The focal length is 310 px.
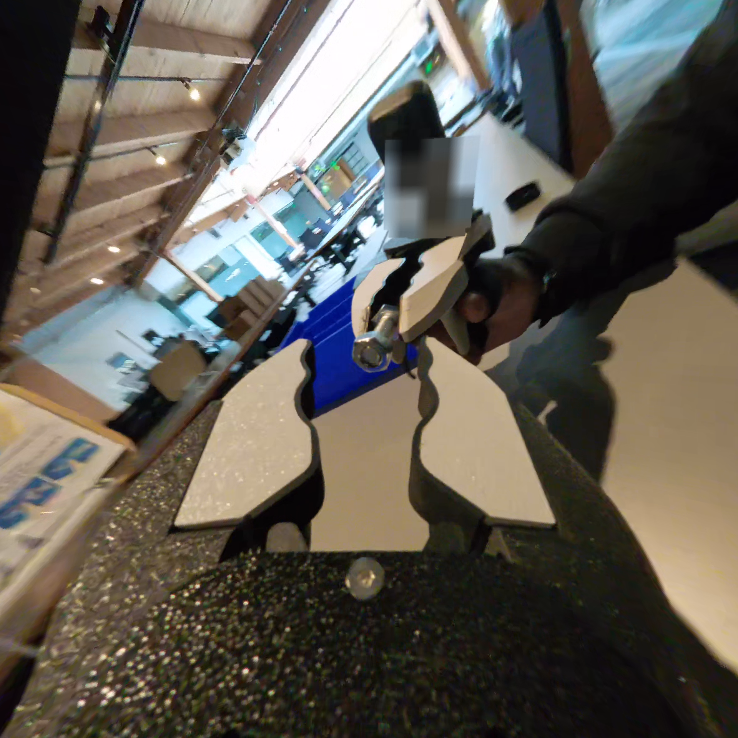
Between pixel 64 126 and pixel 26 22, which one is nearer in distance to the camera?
pixel 26 22

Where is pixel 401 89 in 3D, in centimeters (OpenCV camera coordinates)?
(2.0, -17.2, 19.1)

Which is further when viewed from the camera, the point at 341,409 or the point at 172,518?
the point at 341,409

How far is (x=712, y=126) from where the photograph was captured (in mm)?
236

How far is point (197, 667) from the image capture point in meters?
0.041

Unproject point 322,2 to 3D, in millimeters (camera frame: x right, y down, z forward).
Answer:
(-624, -4889, 4135)

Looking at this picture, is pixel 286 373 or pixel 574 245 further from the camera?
pixel 574 245

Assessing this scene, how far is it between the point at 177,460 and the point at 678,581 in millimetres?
219

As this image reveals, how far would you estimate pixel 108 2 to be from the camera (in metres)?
2.596

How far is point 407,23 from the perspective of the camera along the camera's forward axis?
182.22 inches

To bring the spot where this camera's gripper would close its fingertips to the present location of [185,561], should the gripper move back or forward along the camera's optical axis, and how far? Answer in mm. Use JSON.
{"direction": "back", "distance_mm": 89}

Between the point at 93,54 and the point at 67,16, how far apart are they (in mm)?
2037

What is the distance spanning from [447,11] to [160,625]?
6279 millimetres

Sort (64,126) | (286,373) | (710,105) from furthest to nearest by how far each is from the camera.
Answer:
1. (64,126)
2. (710,105)
3. (286,373)

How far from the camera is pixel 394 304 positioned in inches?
7.49

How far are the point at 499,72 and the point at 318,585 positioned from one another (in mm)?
5085

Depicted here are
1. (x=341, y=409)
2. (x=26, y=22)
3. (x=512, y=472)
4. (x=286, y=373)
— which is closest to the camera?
(x=512, y=472)

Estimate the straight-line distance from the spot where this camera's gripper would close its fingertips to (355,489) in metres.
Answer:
0.238

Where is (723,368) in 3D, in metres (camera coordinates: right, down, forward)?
(0.219, -0.001, 0.191)

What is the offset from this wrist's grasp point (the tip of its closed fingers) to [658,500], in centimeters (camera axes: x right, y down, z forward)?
(15.9, 8.2, 2.6)

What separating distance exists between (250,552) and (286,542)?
14mm

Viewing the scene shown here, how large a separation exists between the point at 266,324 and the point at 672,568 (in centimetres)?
235.0

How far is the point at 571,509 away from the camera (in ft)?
0.213

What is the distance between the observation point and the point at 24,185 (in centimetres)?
217.4

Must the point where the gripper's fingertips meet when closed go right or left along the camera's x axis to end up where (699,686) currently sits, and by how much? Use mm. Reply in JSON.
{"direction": "right", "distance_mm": 132}

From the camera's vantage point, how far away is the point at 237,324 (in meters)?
2.653

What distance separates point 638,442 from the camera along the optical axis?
0.195 metres
